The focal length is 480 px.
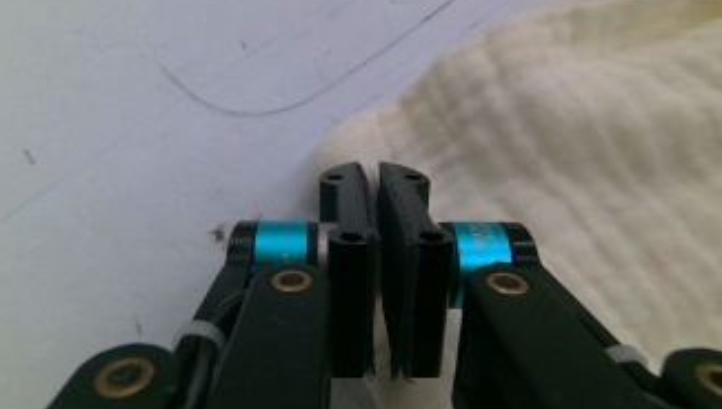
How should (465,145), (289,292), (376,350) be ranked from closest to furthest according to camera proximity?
(289,292), (376,350), (465,145)

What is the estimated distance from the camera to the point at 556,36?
0.439ft

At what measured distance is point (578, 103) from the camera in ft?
0.37

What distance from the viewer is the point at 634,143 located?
0.348ft

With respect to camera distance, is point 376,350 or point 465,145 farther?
point 465,145

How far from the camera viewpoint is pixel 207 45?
0.14 m

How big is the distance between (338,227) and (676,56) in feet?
0.34

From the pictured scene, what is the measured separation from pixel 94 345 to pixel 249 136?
62 mm

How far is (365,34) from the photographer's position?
0.469ft

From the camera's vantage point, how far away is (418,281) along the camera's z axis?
7.9 centimetres

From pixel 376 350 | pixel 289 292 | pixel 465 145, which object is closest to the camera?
pixel 289 292

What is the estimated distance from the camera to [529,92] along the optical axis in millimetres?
118

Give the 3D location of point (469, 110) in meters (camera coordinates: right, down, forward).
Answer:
(0.026, -0.023, 0.117)

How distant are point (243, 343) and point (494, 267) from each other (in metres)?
0.04

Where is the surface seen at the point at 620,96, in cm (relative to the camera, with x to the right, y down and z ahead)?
(6.0, -2.5, 11.5)

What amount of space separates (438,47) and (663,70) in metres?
0.06

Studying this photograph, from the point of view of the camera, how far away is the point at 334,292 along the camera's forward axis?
0.259 feet

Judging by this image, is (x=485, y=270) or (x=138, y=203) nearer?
(x=485, y=270)

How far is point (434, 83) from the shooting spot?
122mm

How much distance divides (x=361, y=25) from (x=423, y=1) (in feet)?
0.07

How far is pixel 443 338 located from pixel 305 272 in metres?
0.03

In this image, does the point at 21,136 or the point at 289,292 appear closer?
the point at 289,292

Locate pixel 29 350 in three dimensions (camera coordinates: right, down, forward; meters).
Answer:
(-0.073, 0.032, 0.102)
